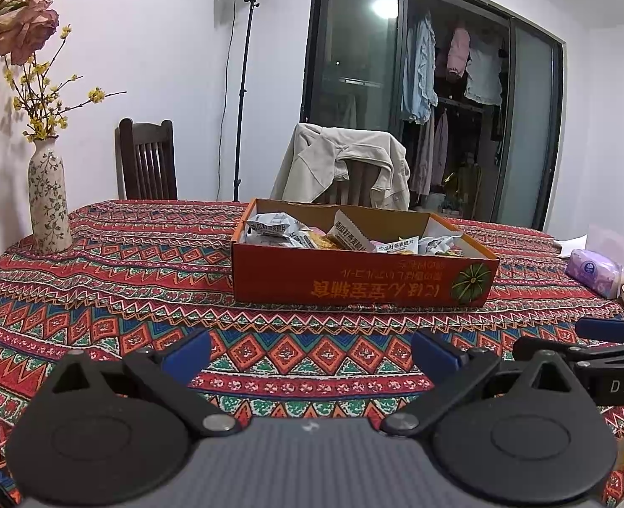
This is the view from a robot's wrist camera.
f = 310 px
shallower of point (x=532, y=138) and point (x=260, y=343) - point (x=260, y=343)
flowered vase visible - yes
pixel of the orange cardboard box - (x=356, y=282)
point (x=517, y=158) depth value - 86 inches
